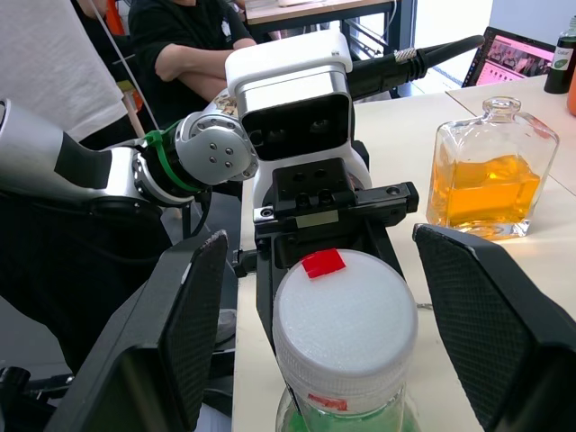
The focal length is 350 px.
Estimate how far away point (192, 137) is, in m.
0.256
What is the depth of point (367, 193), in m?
0.160
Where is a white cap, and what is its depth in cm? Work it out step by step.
Location: (345, 326)
Edges: (345, 249), (345, 413)
Size in the image = 413 − 249 = 164 px
Physical size ≈ 4.4 cm
Depth = focal length × physical size / size in the image = 350 × 4.4 / 164 = 9.4 cm
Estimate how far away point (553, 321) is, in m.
0.059
